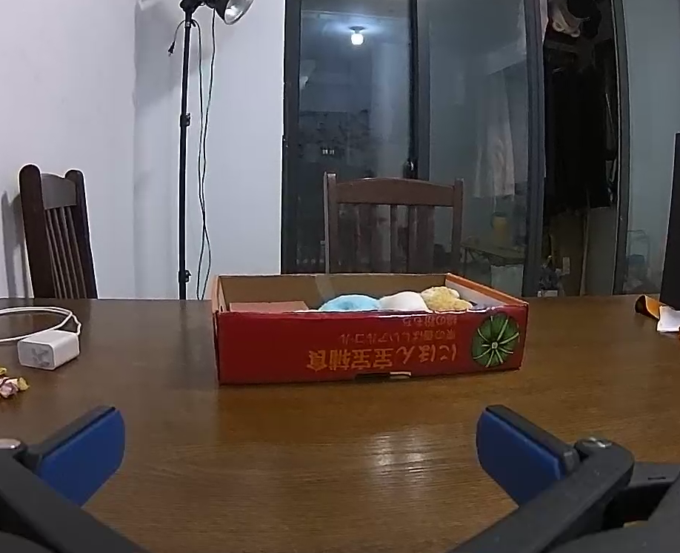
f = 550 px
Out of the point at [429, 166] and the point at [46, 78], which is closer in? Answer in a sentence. Comparing the point at [429, 166] and the point at [46, 78], the smaller distance from the camera belongs to the point at [46, 78].
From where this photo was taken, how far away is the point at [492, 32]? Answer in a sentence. In camera coordinates, the point at [492, 32] has a depth of 2340 millimetres.
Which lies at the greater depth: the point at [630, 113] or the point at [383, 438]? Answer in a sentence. Comparing the point at [630, 113] with the point at [383, 438], the object at greater depth is the point at [630, 113].
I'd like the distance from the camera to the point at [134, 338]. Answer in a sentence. The z-distance from the camera to the point at [134, 338] is 648 millimetres.
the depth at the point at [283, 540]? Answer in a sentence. The camera depth at the point at [283, 540] is 276 millimetres.
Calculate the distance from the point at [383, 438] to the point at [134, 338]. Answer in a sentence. The point at [134, 338] lies at a distance from the point at [383, 438] of about 376 millimetres.
